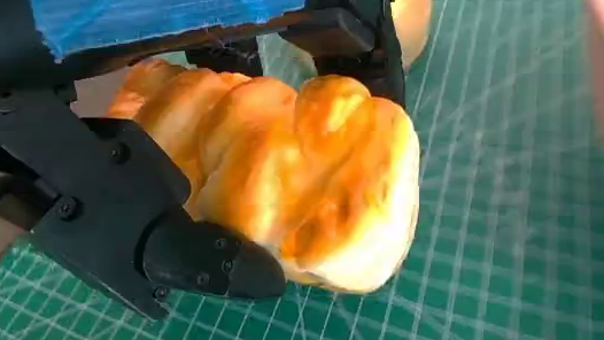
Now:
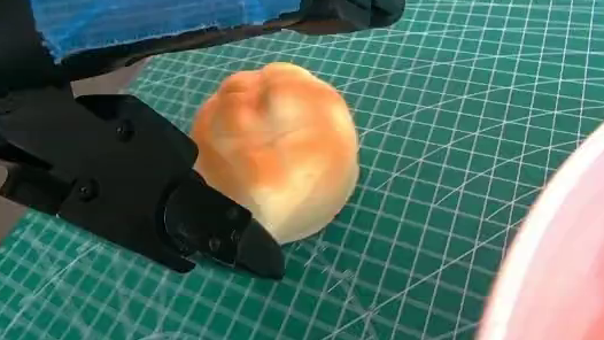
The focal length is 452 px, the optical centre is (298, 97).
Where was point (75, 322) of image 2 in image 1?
hidden
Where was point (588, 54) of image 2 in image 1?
out of view
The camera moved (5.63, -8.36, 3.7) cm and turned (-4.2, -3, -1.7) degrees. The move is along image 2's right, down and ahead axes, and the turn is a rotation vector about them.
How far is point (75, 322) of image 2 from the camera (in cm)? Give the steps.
Same point in image 1: hidden, so can't triangulate
Estimated depth ≈ 18.7 cm
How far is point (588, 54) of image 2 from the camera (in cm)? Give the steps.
Same point in image 1: out of view, so can't triangulate
Estimated depth ≈ 21.0 cm
